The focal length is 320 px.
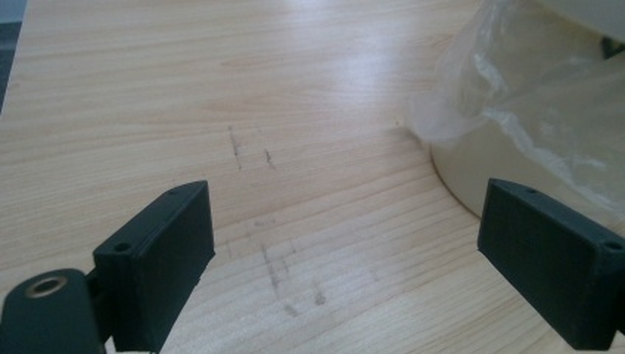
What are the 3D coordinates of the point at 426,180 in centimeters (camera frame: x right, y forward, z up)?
(7.9, 22.3, -0.2)

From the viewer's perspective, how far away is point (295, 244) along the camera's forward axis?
185mm

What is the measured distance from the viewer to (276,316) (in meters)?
0.16

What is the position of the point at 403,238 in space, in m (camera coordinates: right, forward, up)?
(0.055, 0.193, -0.037)

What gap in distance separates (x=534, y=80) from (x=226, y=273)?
0.571 ft

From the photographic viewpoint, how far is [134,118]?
0.23 metres

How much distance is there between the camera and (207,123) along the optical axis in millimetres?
237

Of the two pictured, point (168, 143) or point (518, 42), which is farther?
point (168, 143)

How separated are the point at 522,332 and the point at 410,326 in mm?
60

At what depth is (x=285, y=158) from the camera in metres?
0.22

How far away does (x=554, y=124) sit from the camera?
0.445 ft

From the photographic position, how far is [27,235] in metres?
0.17

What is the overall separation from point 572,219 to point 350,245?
0.414ft

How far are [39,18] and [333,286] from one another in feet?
1.19

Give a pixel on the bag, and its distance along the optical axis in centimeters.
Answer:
(518, 81), 14.5 centimeters

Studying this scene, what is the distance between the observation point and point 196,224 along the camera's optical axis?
0.280ft

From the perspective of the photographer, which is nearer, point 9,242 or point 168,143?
point 9,242

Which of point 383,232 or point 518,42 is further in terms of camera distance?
point 383,232
